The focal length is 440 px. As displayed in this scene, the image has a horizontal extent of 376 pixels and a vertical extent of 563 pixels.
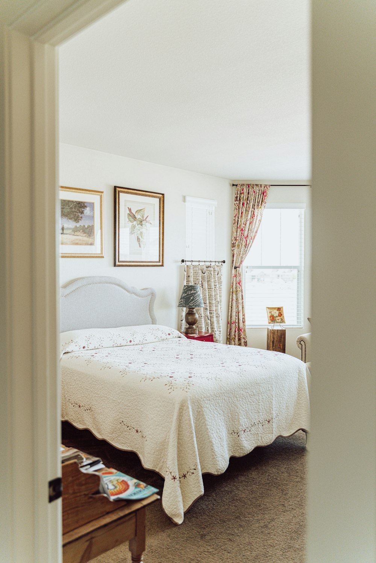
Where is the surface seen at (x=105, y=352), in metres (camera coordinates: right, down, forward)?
(-0.71, 0.60, 3.77)

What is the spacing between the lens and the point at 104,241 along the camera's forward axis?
15.5ft

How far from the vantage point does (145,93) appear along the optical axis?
122 inches

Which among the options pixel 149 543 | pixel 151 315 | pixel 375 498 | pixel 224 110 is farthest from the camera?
pixel 151 315

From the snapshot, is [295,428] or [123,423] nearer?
[123,423]

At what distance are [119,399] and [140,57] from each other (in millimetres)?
2117

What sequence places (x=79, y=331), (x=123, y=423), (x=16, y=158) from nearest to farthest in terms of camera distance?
(x=16, y=158), (x=123, y=423), (x=79, y=331)

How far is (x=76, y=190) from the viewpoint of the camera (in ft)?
14.6

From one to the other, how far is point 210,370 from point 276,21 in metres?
2.14

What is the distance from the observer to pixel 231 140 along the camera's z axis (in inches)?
167

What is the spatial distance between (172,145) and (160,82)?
1509mm

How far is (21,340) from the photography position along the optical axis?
1.07 metres

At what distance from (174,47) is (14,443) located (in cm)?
221

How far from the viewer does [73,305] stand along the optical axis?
4.33 meters

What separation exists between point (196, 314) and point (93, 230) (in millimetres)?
1609

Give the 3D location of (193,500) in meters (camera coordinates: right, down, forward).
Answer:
(0.03, 1.23, 2.47)

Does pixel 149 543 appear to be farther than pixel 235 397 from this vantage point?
No

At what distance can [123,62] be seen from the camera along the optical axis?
2641 mm

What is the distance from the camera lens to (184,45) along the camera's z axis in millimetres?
2430

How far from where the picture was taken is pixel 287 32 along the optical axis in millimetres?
2301

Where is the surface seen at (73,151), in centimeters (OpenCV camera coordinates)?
(-115, -131, 446)

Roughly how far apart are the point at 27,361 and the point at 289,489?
2392 millimetres

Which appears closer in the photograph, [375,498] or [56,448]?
[375,498]
